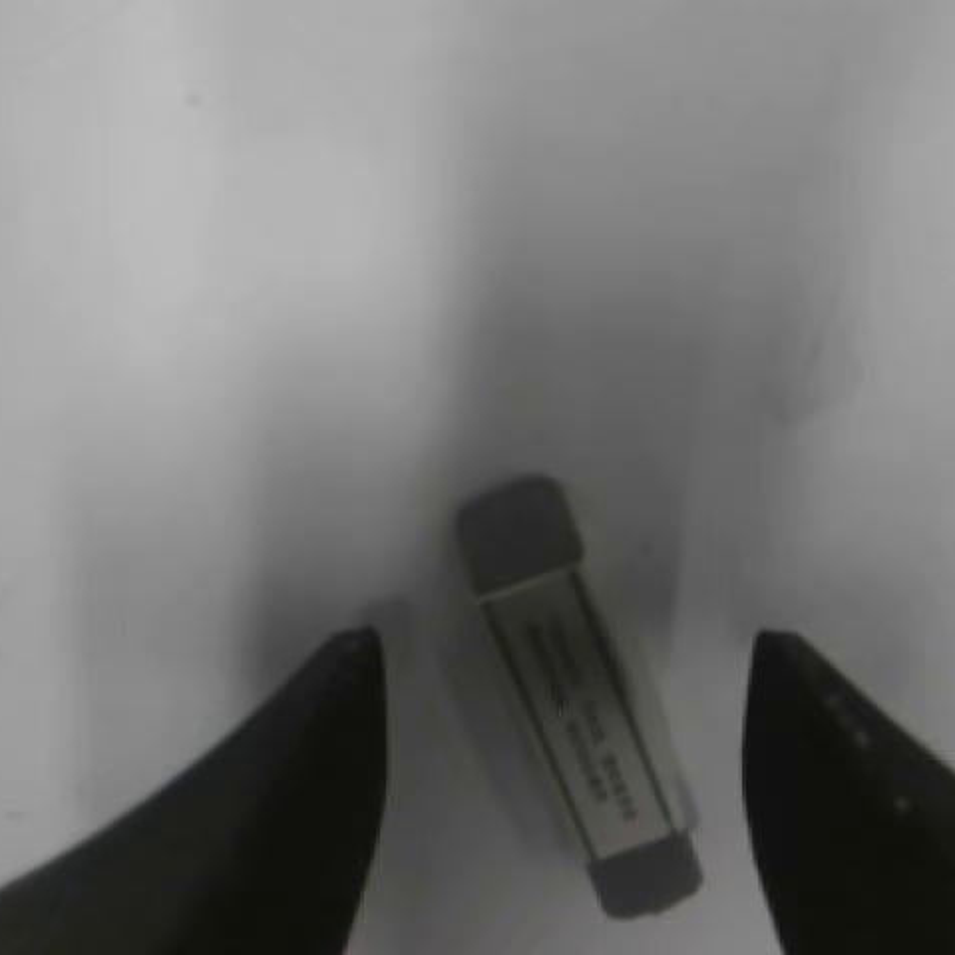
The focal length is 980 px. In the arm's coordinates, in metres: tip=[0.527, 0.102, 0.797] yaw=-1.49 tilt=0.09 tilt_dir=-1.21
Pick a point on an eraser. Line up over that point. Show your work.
Eraser: pixel (575, 697)
Going straight down, the gripper lands at: (555, 675)
Gap right in the image ≈ 0.003 m
Gap up in the image ≈ -0.003 m
Image right, in the arm's axes = (cos(yaw), sin(yaw)) = (cos(-1.49), sin(-1.49)) = (0.081, -0.997)
Image up, in the arm's axes = (-sin(yaw), cos(yaw)) = (0.997, 0.081)
Move = gap right · image right + gap up · image up = 0.003 · (0.081, -0.997) + (-0.003) · (0.997, 0.081) = (-0.003, -0.003) m
Target = tip + move = (0.527, 0.102) + (-0.003, -0.003) = (0.524, 0.099) m
Length of the move = √((-0.003)² + (-0.003)²) = 0.004 m
Already lined up (within 0.02 m)? 0.004 < 0.02, so yes
